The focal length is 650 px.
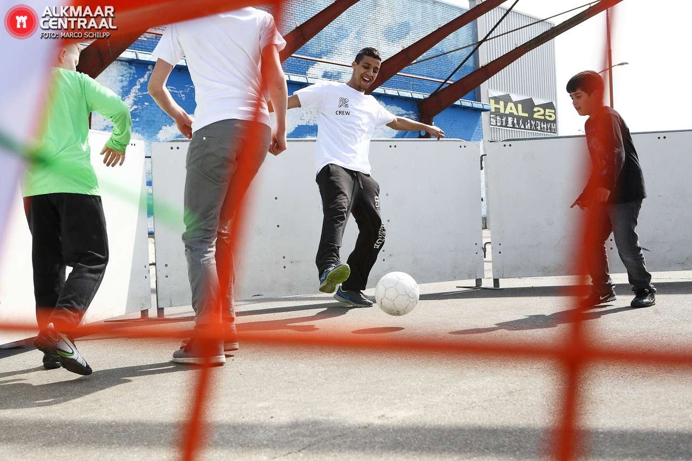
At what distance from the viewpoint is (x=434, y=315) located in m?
3.33

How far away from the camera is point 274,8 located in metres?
2.82

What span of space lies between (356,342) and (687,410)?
4.19 ft

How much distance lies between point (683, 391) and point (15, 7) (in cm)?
527

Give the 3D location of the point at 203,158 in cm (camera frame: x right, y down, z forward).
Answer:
(-48, -24, 219)

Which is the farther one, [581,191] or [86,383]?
[581,191]

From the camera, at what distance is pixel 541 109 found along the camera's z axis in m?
5.79

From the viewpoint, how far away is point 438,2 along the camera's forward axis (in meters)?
16.1

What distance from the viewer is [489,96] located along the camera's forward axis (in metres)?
17.1

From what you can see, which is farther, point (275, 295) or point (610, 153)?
point (275, 295)

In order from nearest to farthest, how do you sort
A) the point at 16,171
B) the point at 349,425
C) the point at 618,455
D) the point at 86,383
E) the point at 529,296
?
1. the point at 618,455
2. the point at 349,425
3. the point at 86,383
4. the point at 16,171
5. the point at 529,296

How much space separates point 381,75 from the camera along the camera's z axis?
1355 cm

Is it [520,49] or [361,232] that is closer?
[520,49]

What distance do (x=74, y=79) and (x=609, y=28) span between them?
1.66 metres

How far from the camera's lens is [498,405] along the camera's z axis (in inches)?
63.6

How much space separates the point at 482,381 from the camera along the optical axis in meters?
1.85

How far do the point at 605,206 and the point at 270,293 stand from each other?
2.06m

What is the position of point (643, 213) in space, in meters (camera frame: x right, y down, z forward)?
(2.15, -0.13, 4.71)

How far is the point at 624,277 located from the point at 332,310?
286 cm

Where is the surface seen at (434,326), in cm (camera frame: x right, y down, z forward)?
(40, 44, 297)

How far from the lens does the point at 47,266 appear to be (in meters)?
2.19

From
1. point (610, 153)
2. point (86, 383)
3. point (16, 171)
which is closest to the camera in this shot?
point (86, 383)

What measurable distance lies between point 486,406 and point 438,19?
15854mm
